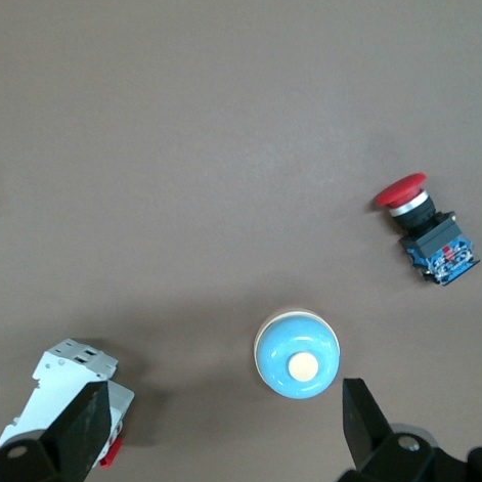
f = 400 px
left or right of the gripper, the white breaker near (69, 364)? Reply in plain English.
From what I can see, left.
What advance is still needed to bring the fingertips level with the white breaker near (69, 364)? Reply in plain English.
Still 10.1cm.
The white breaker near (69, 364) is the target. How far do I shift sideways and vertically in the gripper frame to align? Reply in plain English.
Move the gripper 11.2cm left and 3.4cm down.
